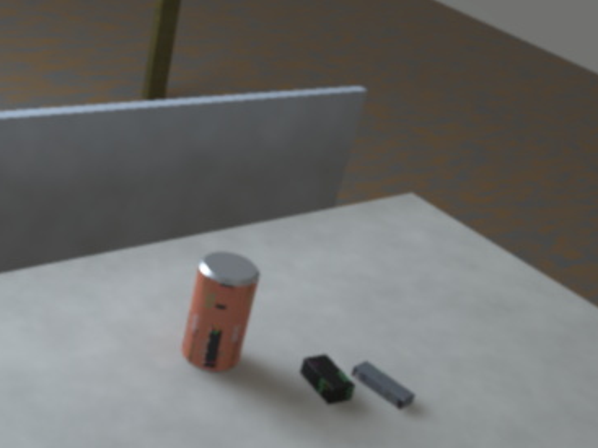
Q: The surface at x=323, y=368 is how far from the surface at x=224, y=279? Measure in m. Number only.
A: 0.17
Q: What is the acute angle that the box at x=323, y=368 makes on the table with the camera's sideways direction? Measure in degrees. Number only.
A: 58
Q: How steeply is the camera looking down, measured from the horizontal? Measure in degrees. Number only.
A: 25
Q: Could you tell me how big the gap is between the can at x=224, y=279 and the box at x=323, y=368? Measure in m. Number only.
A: 0.07
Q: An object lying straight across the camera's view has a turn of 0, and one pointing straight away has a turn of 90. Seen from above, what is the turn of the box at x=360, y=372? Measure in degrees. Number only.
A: 42
